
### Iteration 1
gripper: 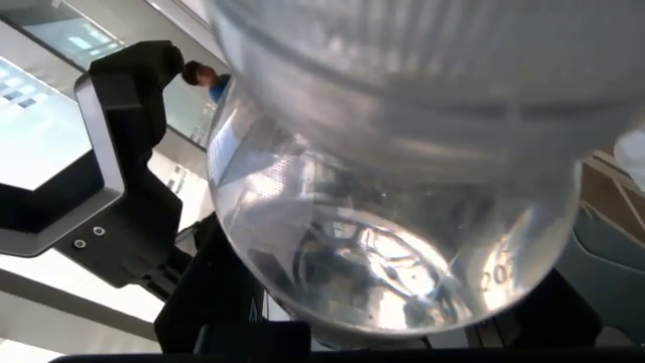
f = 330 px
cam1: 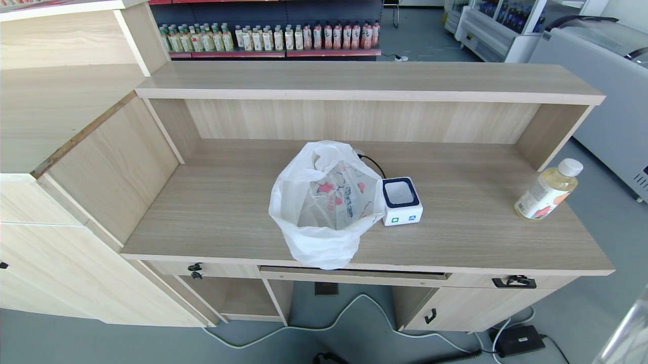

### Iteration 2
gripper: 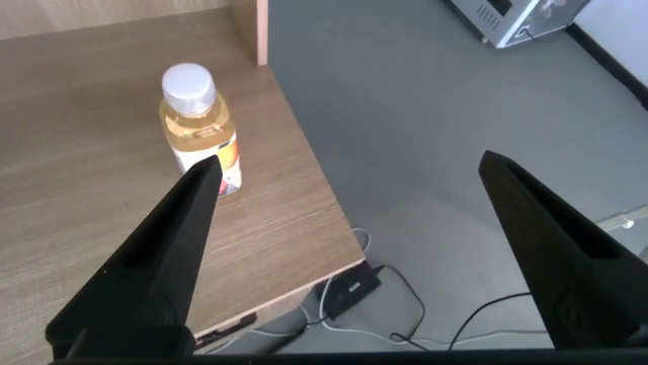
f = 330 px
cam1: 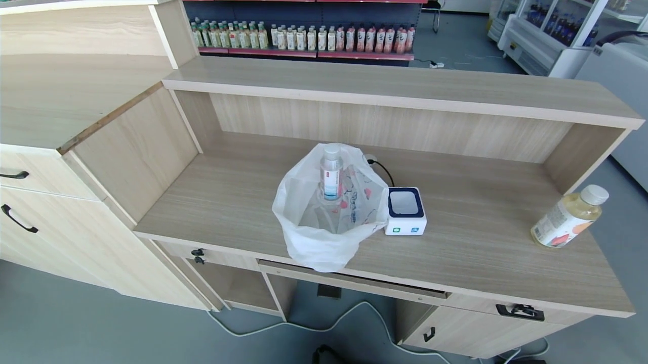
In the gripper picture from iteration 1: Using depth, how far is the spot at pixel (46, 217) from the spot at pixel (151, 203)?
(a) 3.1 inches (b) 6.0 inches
a
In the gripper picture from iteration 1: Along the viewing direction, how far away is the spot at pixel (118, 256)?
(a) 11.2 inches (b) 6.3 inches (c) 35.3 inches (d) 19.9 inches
a
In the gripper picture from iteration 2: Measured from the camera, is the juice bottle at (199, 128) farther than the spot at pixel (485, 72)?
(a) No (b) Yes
a
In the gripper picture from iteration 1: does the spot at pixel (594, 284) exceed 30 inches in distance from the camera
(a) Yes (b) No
a
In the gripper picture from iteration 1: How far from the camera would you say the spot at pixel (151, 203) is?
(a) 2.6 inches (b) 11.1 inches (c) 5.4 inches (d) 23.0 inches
b
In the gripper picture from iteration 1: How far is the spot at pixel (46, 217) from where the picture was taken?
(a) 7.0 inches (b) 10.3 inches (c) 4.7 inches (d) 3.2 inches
b
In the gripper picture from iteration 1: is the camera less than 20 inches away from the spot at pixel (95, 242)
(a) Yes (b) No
a
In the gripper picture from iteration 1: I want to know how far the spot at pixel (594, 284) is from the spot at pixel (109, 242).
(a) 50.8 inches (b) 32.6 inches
a
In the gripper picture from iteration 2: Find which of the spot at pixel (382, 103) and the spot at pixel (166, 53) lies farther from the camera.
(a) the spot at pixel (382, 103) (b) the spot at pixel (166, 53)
a
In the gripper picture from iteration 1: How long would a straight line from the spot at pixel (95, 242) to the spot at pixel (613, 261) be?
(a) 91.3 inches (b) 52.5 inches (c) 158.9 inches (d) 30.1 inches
b
